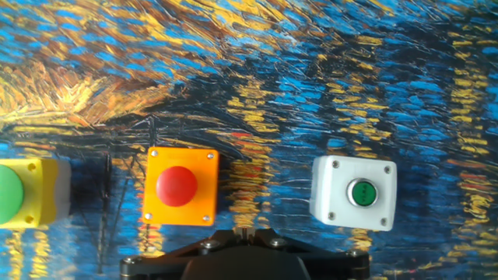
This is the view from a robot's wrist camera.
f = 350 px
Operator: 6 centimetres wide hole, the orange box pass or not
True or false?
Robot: false
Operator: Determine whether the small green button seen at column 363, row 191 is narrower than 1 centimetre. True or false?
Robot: false
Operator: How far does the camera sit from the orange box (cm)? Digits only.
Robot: 36.0
